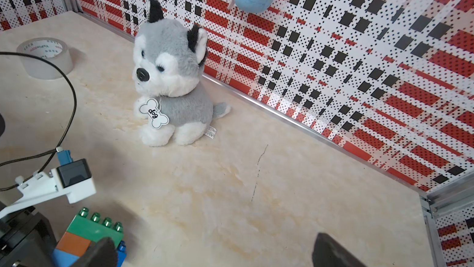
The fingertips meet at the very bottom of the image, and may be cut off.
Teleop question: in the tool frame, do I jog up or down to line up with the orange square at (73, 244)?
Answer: down
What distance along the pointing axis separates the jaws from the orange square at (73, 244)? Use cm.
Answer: approx. 10.4 cm
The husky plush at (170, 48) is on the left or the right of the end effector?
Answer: left
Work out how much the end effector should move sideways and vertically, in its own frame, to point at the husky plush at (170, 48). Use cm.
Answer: left by 6.0 cm, then up by 6.2 cm
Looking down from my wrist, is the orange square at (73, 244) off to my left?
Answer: yep
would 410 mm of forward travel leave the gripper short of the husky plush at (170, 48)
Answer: nope
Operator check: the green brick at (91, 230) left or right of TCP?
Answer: left
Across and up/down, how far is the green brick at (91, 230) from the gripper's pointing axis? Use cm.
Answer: left by 15.6 cm, then down by 13.2 cm
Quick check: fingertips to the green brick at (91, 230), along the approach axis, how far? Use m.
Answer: approx. 0.121 m
